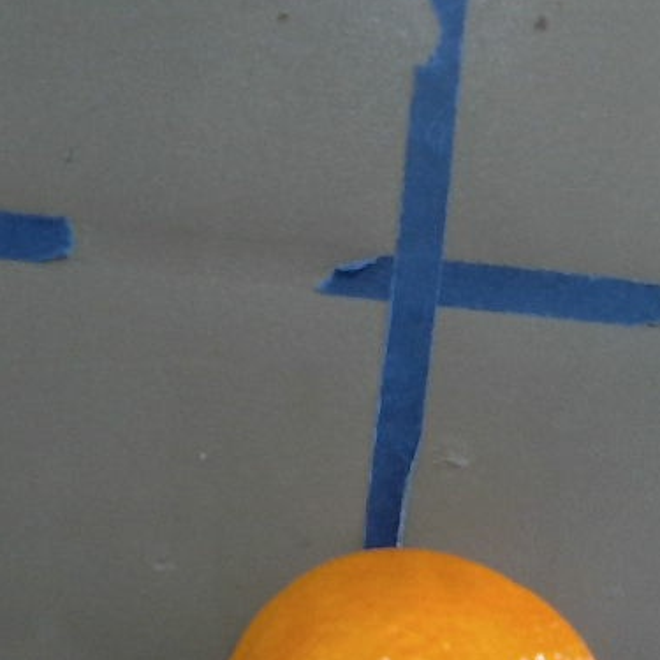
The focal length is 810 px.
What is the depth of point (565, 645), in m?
0.142
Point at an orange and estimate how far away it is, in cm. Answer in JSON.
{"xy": [402, 634], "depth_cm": 13.3}
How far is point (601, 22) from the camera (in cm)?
17.5
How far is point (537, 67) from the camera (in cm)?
17.4
